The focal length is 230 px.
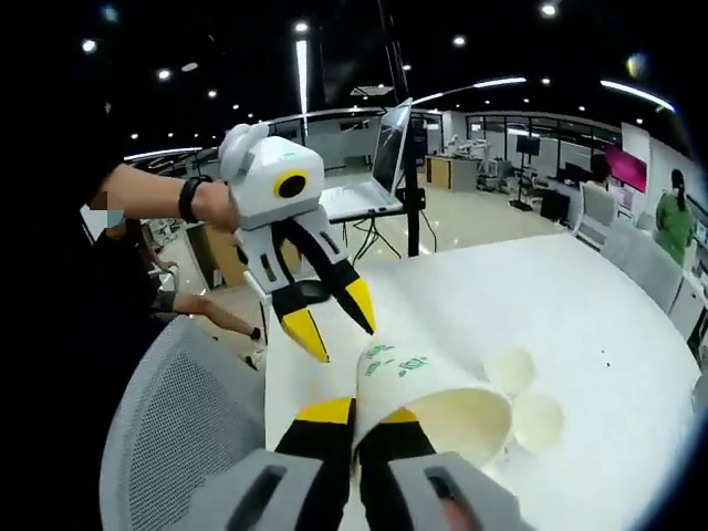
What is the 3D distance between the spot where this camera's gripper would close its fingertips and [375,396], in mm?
48

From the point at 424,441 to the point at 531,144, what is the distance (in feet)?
15.070

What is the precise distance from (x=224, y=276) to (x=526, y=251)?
2198 millimetres

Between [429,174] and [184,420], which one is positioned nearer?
[184,420]

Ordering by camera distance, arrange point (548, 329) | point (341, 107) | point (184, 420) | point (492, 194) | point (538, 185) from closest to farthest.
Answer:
point (184, 420)
point (548, 329)
point (538, 185)
point (492, 194)
point (341, 107)

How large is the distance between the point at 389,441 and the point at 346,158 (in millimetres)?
6067

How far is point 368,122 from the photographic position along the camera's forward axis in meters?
4.787

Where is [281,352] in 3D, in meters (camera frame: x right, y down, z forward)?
(-0.127, 0.119, 0.379)

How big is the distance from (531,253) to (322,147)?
5.799 metres

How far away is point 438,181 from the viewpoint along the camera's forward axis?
436.3cm

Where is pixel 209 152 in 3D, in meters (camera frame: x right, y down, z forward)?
(-3.673, -3.340, 4.338)

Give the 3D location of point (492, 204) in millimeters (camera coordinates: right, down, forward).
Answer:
(2513, -1456, 3523)

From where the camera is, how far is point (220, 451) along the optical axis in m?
0.211

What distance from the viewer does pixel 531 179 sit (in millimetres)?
3234

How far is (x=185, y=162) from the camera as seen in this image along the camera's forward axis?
13.377 feet

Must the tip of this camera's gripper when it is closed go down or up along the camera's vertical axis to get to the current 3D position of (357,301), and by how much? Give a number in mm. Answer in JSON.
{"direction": "up", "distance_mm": 39}

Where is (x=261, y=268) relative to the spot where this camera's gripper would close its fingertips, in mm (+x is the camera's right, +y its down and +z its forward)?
(-87, -68, 50)

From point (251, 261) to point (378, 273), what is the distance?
1.338 feet

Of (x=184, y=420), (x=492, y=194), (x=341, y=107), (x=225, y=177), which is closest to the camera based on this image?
(x=225, y=177)

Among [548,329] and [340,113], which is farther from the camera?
[340,113]

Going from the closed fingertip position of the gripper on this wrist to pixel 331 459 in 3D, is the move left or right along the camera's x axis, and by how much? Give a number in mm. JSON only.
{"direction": "left", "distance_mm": 18}

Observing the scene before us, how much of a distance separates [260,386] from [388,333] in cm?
23.6

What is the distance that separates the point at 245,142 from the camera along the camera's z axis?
0.136m

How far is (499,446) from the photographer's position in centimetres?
7.6

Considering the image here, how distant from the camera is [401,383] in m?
0.078

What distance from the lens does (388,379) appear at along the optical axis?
86 millimetres

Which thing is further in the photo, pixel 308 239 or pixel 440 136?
pixel 440 136
